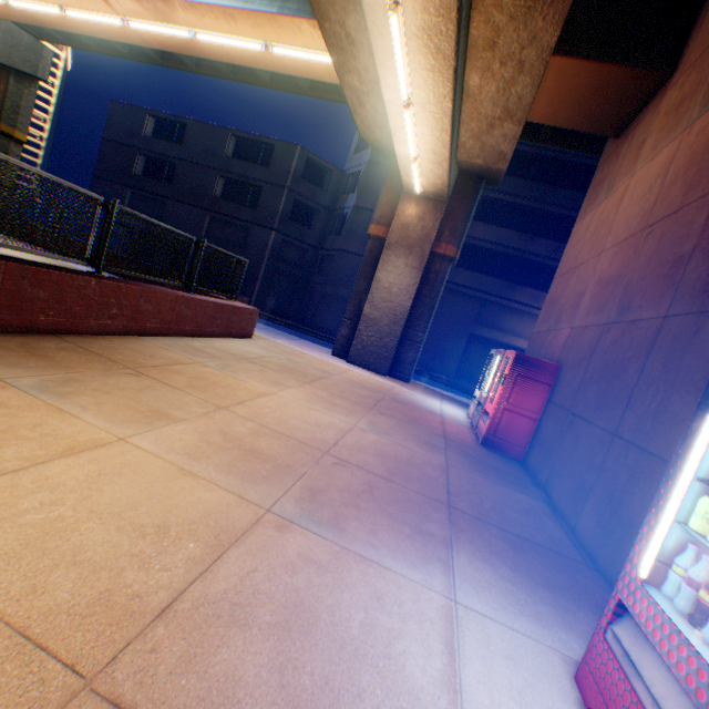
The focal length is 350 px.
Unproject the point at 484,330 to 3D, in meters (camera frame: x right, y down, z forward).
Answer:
(8.24, -1.51, 22.44)

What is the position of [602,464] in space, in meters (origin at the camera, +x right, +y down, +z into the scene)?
(2.98, 1.33, 4.27)

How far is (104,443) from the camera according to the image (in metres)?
2.97

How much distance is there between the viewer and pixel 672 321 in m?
3.91

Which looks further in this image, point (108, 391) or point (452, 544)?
point (108, 391)

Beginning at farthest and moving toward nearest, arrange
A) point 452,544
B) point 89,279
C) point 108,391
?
point 89,279 > point 108,391 > point 452,544

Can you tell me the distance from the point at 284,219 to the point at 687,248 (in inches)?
966

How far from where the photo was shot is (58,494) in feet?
7.43

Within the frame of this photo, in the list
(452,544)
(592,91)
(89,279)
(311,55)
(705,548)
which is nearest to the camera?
(705,548)

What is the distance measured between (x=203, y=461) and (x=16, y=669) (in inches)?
73.7

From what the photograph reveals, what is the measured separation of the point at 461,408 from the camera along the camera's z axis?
1107cm

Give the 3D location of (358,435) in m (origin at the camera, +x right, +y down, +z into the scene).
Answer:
(0.06, 1.22, 5.29)

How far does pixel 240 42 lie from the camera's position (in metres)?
9.57

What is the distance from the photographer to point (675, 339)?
3.76 metres

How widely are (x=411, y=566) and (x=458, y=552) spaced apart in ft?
2.08

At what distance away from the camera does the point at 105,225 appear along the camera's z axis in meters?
6.05

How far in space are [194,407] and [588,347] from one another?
6.06 metres

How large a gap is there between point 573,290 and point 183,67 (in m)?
17.5

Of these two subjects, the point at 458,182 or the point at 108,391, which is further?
the point at 458,182

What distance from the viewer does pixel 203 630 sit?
1726 millimetres

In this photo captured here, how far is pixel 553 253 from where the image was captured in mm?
21141

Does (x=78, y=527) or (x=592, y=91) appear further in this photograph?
(x=592, y=91)

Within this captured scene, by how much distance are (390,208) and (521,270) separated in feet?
44.0
